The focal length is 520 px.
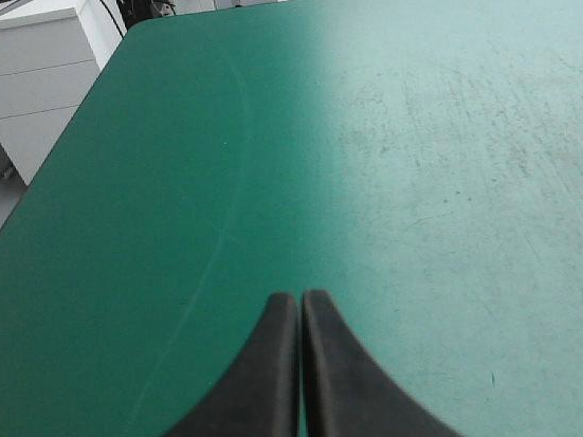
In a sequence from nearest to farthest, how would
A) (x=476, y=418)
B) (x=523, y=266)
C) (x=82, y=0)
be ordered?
(x=476, y=418) → (x=523, y=266) → (x=82, y=0)

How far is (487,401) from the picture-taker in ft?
0.90

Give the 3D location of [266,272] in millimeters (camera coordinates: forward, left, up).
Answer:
(360, 17, -37)

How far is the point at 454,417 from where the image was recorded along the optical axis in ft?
0.89

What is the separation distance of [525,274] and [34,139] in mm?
1784

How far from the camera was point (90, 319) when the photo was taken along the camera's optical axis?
354 millimetres

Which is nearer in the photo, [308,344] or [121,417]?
[308,344]

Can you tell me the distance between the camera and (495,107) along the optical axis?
1.506 ft

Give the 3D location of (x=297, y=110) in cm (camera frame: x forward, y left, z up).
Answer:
(50.3, -0.6, 10.5)

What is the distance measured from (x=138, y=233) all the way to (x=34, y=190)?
130mm

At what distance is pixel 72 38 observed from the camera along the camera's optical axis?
1.55 metres

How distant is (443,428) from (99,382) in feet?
0.95

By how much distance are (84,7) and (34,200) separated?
132.4 cm

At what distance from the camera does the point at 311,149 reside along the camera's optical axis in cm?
45.3

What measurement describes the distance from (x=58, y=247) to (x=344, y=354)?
0.37 metres

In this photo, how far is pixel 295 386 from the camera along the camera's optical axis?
0.315ft

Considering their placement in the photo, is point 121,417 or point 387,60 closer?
point 121,417

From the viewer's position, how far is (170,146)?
1.607 feet

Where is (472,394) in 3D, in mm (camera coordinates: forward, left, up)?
(279, -94, -91)

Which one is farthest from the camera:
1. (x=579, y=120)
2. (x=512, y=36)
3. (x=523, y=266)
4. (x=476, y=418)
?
(x=512, y=36)

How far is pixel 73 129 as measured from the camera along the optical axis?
539 mm

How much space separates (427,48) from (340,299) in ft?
1.13

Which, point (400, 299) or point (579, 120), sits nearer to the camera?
point (400, 299)
